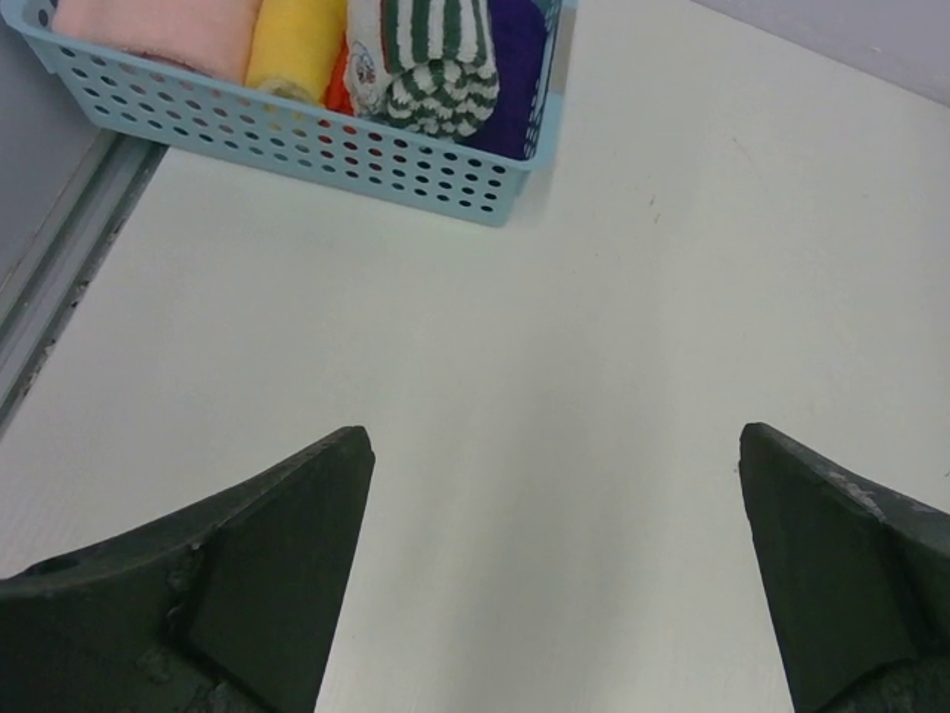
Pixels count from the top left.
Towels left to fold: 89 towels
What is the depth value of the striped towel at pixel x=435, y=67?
~34.5 cm
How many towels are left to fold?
89 towels
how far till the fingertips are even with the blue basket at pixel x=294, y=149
~28.1 cm
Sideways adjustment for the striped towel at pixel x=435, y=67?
Left 6.5 cm
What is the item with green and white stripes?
It is a striped towel or similar soft cloth.
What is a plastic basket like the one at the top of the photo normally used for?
It is used for holding and storing items.
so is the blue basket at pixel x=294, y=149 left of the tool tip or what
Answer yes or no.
Yes
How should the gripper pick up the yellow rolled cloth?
Pinch it gently and lift straight up.
